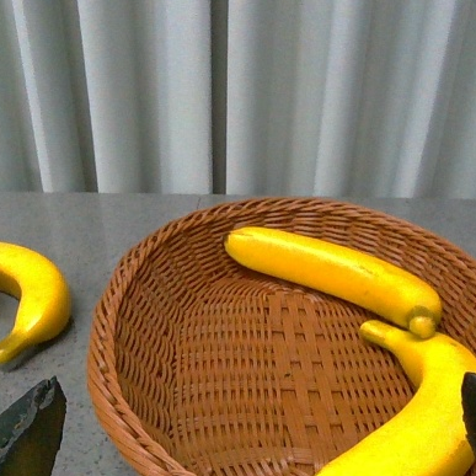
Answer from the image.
Query: If the basket located at x=234, y=376 were picked up and set down at the banana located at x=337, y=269, which way would it have moved across the image: left or right?
Result: right
Query: Image-space vertical direction of the basket located at x=234, y=376 relative to the banana: up or down?
Result: down
Query: Is the banana narrow enough for the robot's fingers, which open to 50 mm? Answer yes or no.
Result: yes
